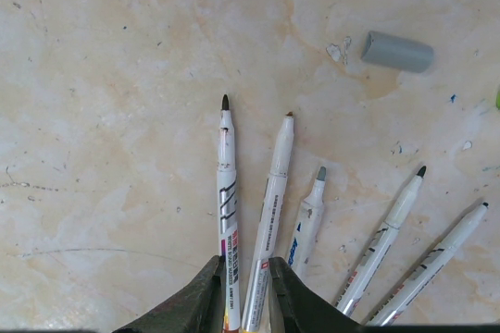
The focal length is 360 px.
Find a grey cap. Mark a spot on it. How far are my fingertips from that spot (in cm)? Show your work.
Where the fingertips would meet: pixel (248, 260), depth ≈ 14.9 cm
Grey cap: pixel (385, 50), depth ≈ 16.1 cm
Forward = object depth - fingertip depth = 16.1 - 14.9 = 1.2 cm
Right of the fingertips ≈ 6.1 cm
Down from the fingertips ≈ -9.2 cm
Distance = √(forward² + right² + down²) = √(1.2² + 6.1² + (-9.2)²) = 11.1 cm
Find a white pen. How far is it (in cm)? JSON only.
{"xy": [441, 254], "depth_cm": 19.7}
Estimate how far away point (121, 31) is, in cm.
16.6
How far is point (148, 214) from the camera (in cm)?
19.5
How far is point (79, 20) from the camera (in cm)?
16.4
